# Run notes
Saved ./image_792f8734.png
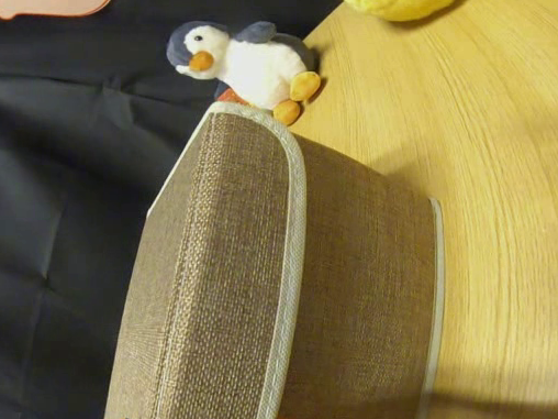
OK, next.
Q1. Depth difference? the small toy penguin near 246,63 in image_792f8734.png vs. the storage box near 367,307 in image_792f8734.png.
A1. About 28.1 cm.

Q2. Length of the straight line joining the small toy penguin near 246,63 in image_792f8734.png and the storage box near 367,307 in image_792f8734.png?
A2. I get 41.8 cm.

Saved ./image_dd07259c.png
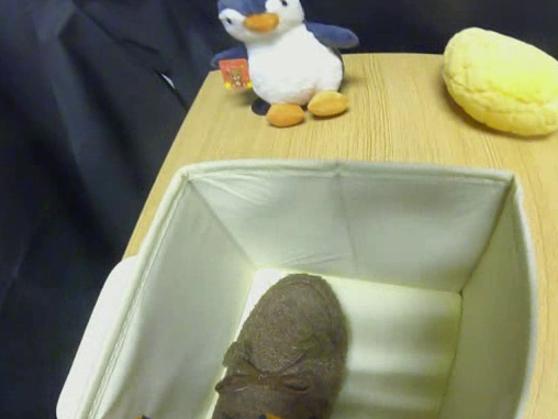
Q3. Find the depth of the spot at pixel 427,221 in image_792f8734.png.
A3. It's roughly 25.0 cm from the lens.

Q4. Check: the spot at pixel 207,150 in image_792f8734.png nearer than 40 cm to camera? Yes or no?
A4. Yes.

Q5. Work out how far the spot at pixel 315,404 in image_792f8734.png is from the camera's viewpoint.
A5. Estimated at 15.6 cm.

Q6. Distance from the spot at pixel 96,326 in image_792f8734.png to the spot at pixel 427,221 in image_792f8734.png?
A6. It comes to 78.4 cm.

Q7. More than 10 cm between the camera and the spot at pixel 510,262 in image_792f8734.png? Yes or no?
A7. Yes.

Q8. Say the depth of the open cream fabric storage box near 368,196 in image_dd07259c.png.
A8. Somewhere near 19.7 cm.

